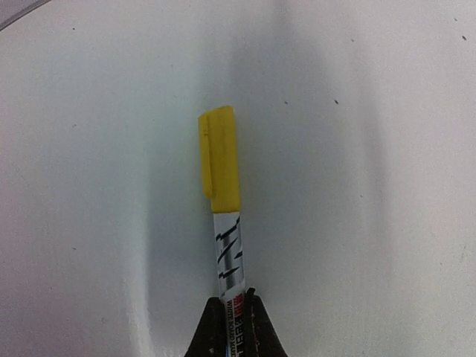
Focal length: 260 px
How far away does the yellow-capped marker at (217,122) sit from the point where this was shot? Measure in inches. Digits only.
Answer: 3.6
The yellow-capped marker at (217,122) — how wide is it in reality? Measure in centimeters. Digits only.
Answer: 1.3
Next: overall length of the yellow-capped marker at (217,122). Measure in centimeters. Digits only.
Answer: 3.7
